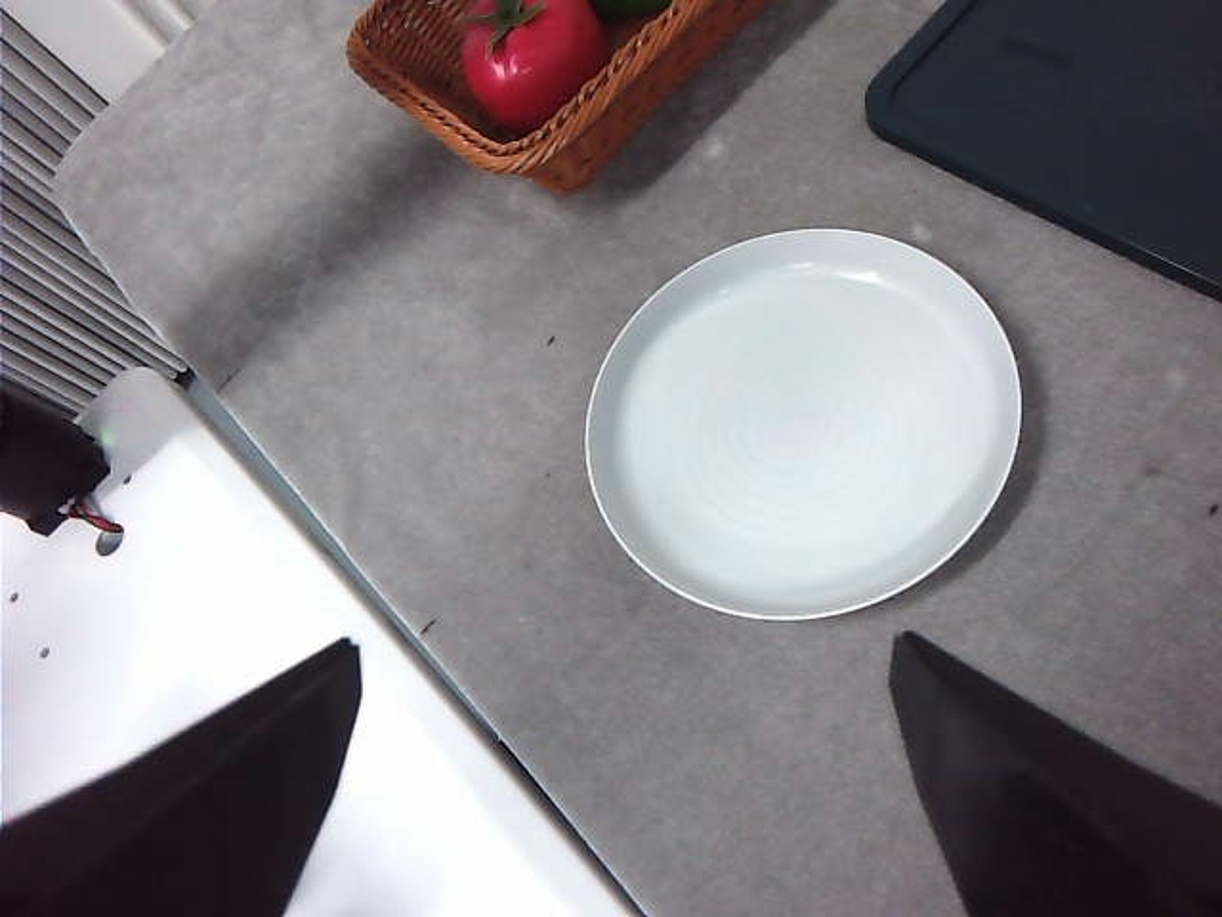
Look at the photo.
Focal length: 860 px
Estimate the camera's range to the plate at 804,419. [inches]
It's 15.1 inches away.
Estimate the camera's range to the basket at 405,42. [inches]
It's 21.0 inches away.
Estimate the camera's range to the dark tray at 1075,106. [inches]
It's 15.7 inches away.
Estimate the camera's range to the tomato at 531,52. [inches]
It's 18.4 inches away.
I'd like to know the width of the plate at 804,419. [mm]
Maybe 185 millimeters.
